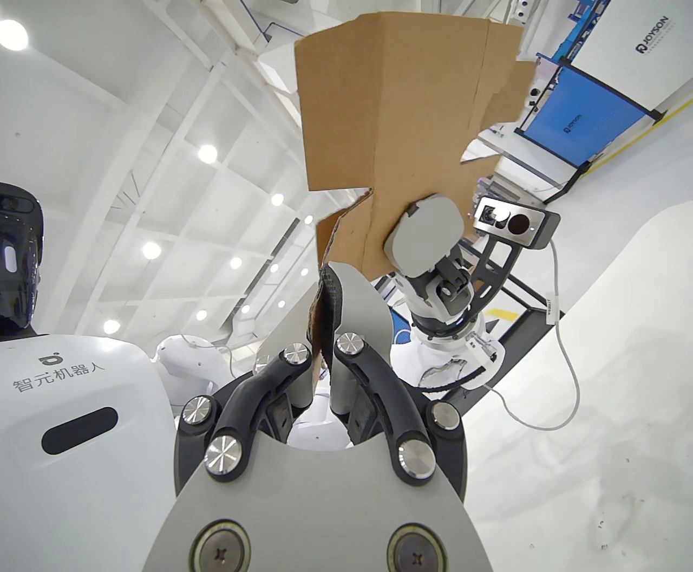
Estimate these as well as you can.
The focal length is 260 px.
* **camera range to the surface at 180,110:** 2.7 m
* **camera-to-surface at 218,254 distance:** 4.1 m
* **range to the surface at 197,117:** 2.8 m
